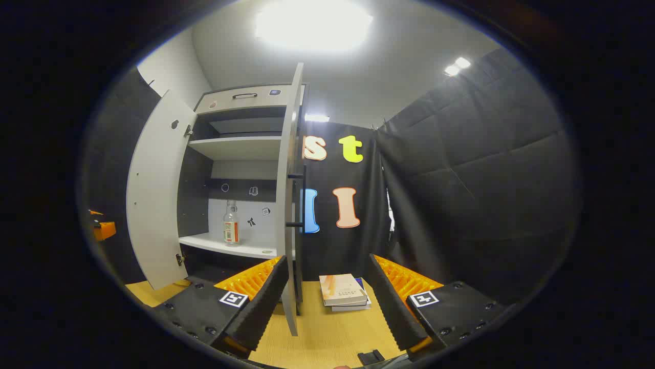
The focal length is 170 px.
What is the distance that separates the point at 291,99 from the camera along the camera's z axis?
30.4 cm

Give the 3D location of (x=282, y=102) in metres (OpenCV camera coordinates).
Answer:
(-0.190, -0.407, 0.577)

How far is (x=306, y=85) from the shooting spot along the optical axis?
61.7 centimetres

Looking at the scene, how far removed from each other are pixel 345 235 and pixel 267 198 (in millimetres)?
596

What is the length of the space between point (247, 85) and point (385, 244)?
4.681 feet

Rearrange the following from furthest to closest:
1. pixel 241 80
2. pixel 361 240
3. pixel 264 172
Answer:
pixel 241 80 > pixel 361 240 > pixel 264 172

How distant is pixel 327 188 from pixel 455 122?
958 millimetres

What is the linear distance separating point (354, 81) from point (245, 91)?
77.64 inches

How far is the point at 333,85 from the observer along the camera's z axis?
2.01 metres

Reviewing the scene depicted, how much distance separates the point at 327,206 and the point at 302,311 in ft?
2.49

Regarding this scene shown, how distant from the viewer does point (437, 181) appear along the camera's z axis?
73.3cm

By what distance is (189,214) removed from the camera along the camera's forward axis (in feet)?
1.80

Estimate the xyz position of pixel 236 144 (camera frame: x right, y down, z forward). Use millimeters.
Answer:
(-391, -213, 597)

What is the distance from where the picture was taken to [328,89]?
82.84 inches

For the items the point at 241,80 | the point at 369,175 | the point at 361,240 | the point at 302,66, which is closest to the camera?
the point at 302,66

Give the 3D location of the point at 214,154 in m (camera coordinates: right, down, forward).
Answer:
(-0.588, -0.201, 0.681)

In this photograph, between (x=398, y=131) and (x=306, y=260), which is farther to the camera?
(x=398, y=131)

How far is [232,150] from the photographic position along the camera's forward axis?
659mm

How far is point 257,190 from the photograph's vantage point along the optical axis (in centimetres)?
80.0

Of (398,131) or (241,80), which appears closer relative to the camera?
(398,131)

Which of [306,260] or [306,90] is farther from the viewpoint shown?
[306,260]

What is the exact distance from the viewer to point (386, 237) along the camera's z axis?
44.16 inches

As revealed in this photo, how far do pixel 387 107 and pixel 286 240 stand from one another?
2.93 meters
